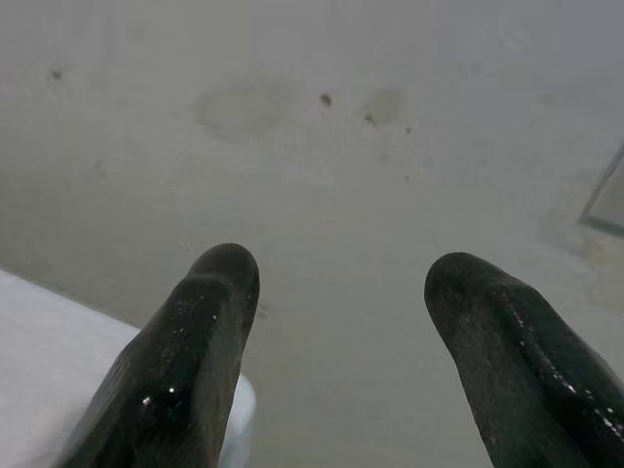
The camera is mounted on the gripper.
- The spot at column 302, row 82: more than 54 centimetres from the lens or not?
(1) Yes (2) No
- 2
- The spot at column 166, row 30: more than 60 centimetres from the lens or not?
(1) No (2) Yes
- 1
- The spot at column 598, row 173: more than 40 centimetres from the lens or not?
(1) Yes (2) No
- 2
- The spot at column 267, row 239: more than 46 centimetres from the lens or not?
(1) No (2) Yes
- 1
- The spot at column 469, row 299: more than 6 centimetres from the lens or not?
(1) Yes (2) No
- 1
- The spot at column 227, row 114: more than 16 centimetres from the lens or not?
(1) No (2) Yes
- 2
